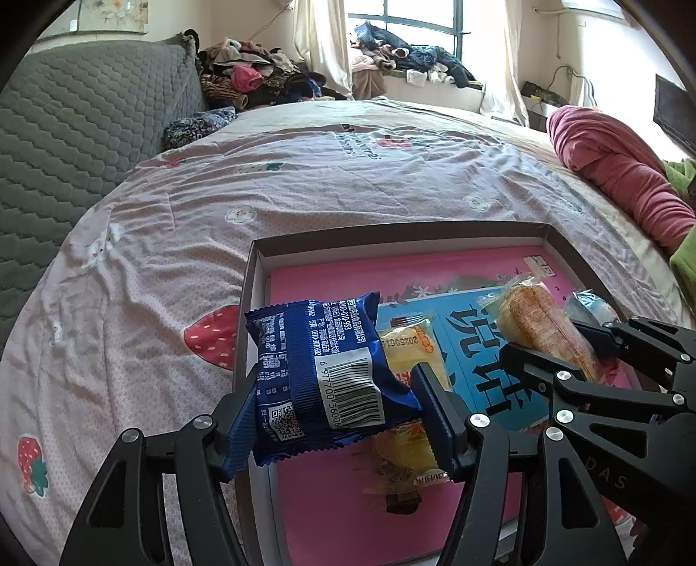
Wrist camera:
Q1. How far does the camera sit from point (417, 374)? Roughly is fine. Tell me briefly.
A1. Point (417, 374) is at a depth of 4 inches.

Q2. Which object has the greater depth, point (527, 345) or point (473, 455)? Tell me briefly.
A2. Depth comparison of point (527, 345) and point (473, 455): the farther is point (527, 345).

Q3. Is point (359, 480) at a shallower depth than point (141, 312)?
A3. yes

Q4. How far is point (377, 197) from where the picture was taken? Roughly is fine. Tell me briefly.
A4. In this image, the depth of point (377, 197) is roughly 11 inches.

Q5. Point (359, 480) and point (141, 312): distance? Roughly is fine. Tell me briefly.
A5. The Euclidean distance from point (359, 480) to point (141, 312) measures 8 inches.

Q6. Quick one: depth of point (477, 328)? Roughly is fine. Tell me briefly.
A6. From the viewpoint of this photo, point (477, 328) is 7 inches away.

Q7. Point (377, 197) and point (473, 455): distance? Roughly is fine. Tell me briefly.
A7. The distance separating point (377, 197) and point (473, 455) is roughly 11 inches.

